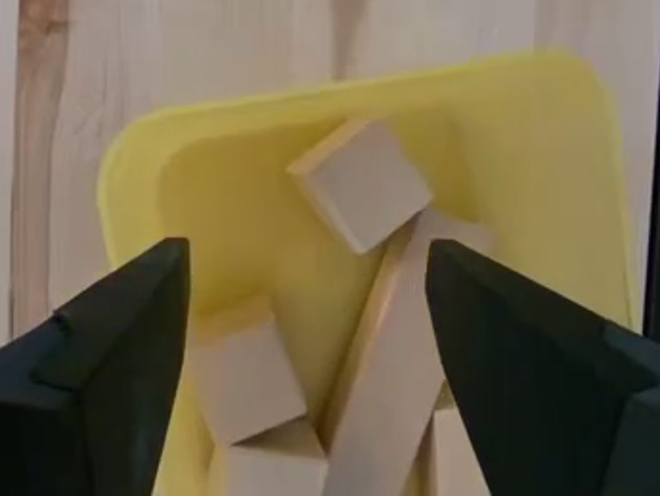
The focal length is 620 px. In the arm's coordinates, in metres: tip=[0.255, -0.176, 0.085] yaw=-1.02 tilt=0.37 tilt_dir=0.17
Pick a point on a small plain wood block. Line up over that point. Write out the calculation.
Small plain wood block: pixel (268, 470)
Going straight down, the gripper lands at: (254, 219)
Gap right in the picture ≈ 0.001 m
Gap up in the picture ≈ -0.070 m
Picture right, in the arm's axes = (cos(yaw), sin(yaw)) = (cos(-1.02), sin(-1.02)) = (0.523, -0.852)
Picture up, in the arm's axes = (-sin(yaw), cos(yaw)) = (0.852, 0.523)
Move = gap right × picture right + gap up × picture up = 0.001 × (0.523, -0.852) + (-0.070) × (0.852, 0.523) = (-0.059, -0.037) m
Target = tip + move = (0.255, -0.176) + (-0.059, -0.037) = (0.196, -0.213) m
Distance to move = √((-0.059)² + (-0.037)²) = 0.070 m
Already lined up (within 0.02 m)? 0.070 ≥ 0.02, so no
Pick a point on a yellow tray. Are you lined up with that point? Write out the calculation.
Yellow tray: pixel (261, 242)
Going straight down, the gripper lands at: (254, 219)
Gap right in the picture ≈ 0.002 m
Gap up in the picture ≈ -0.008 m
Picture right, in the arm's axes = (cos(yaw), sin(yaw)) = (cos(-1.02), sin(-1.02)) = (0.523, -0.852)
Picture up, in the arm's axes = (-sin(yaw), cos(yaw)) = (0.852, 0.523)
Move = gap right × picture right + gap up × picture up = 0.002 × (0.523, -0.852) + (-0.008) × (0.852, 0.523) = (-0.006, -0.006) m
Target = tip + move = (0.255, -0.176) + (-0.006, -0.006) = (0.249, -0.182) m
Distance to move = √((-0.006)² + (-0.006)²) = 0.008 m
Lined up (within 0.02 m)? 0.008 < 0.02, so yes
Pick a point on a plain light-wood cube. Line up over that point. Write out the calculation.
Plain light-wood cube: pixel (456, 473)
Going straight down, the gripper lands at: (254, 219)
Gap right in the picture ≈ 0.064 m
Gap up in the picture ≈ -0.084 m
Picture right, in the arm's axes = (cos(yaw), sin(yaw)) = (cos(-1.02), sin(-1.02)) = (0.523, -0.852)
Picture up, in the arm's axes = (-sin(yaw), cos(yaw)) = (0.852, 0.523)
Move = gap right × picture right + gap up × picture up = 0.064 × (0.523, -0.852) + (-0.084) × (0.852, 0.523) = (-0.038, -0.098) m
Target = tip + move = (0.255, -0.176) + (-0.038, -0.098) = (0.217, -0.274) m
Distance to move = √((-0.038)² + (-0.098)²) = 0.105 m
Already lined up (within 0.02 m)? 0.105 ≥ 0.02, so no
